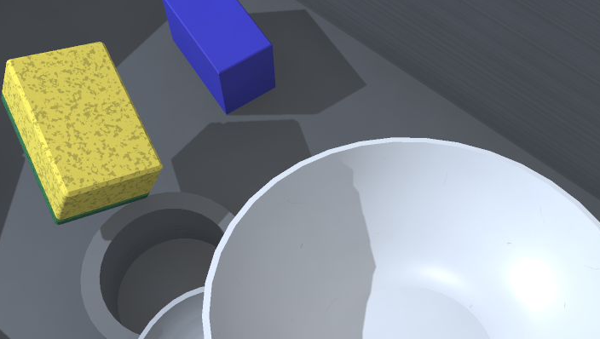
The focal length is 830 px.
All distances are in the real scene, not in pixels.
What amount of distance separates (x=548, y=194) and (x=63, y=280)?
0.961 feet

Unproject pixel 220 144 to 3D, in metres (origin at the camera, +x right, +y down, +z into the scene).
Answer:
(-0.053, -0.017, 0.554)

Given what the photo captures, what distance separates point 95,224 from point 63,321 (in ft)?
0.21

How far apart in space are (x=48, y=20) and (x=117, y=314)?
23.0 cm

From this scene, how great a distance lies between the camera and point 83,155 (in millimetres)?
440

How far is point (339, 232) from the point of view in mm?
429

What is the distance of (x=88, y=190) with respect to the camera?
0.43m

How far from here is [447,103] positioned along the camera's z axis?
56.5 cm

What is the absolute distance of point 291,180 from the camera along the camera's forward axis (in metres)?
0.41

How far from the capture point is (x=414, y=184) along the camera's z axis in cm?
43.1

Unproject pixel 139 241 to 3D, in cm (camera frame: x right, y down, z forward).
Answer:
(-9.7, 4.3, 50.5)

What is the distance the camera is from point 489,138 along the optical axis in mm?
553

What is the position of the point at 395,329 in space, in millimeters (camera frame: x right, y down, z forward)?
(47, 79, 411)

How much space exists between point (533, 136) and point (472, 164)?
0.414ft

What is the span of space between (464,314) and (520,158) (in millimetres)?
166

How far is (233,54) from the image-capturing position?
0.52 meters

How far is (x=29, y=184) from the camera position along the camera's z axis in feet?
1.78
